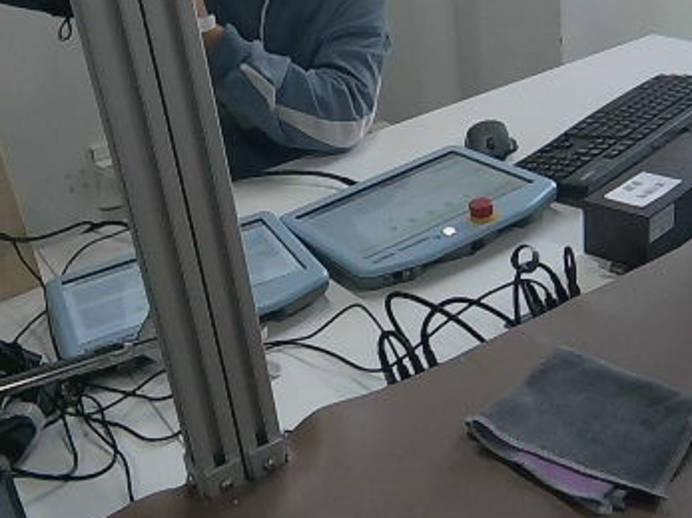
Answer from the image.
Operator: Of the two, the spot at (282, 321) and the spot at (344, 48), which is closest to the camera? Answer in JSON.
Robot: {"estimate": "spot at (282, 321)"}
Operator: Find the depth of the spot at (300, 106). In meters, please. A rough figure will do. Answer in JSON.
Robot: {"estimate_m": 1.4}
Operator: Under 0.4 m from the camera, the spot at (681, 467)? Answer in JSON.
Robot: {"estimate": false}
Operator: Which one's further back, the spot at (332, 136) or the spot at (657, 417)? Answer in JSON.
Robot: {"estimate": "spot at (332, 136)"}
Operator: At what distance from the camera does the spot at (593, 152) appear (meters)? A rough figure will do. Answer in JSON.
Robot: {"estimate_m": 1.3}
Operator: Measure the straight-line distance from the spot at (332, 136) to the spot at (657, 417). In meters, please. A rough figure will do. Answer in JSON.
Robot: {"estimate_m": 0.8}
